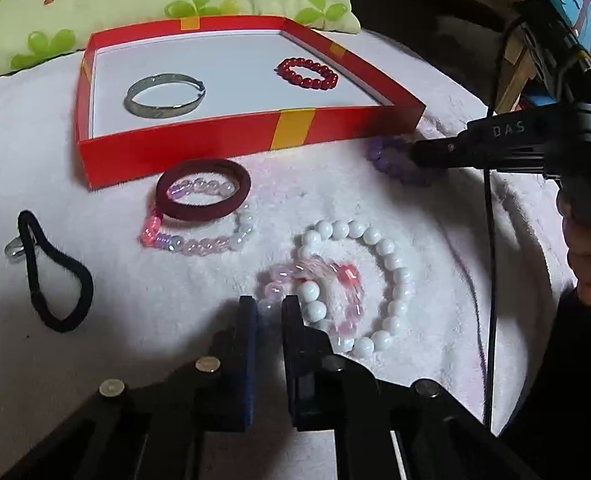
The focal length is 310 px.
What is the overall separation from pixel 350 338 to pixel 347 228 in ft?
0.196

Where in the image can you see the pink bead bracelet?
[304, 278]

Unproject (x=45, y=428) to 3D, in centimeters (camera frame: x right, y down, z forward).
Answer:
(-9.5, 7.7, 7.3)

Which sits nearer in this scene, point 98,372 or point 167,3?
point 98,372

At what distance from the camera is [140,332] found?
0.360 feet

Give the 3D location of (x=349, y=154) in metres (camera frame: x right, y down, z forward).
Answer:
(0.039, -0.060, 0.209)

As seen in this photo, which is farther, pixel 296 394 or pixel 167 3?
pixel 167 3

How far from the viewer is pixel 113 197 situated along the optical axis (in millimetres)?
145

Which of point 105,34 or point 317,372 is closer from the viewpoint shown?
point 317,372

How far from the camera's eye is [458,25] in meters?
0.632

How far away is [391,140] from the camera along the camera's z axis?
0.233 m

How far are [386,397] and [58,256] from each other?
0.150 meters

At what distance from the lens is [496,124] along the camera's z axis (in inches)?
5.09

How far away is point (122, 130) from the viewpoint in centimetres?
17.3

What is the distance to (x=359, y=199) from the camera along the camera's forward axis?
182mm

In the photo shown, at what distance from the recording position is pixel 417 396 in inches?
2.66

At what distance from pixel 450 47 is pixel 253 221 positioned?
2.959 ft

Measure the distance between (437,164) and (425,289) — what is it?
104mm
